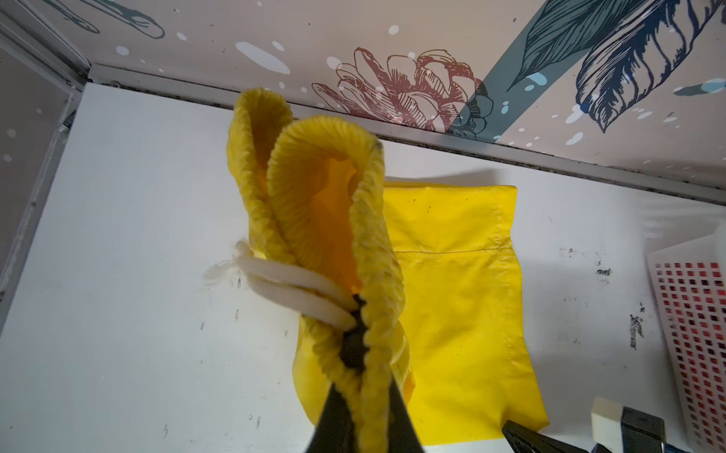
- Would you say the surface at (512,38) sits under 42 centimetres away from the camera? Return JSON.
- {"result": true}
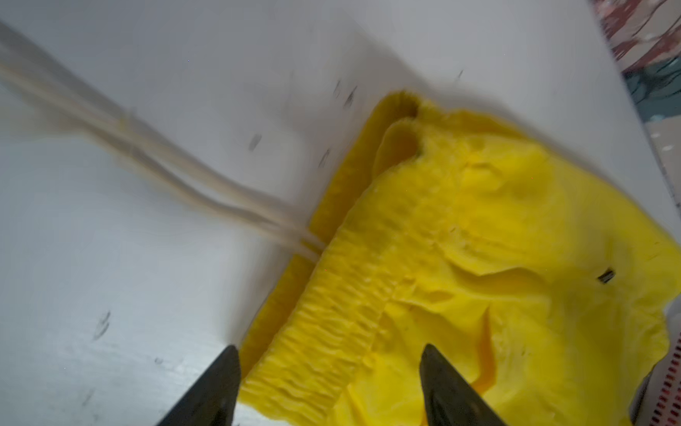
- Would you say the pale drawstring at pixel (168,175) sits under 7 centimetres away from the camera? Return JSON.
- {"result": false}
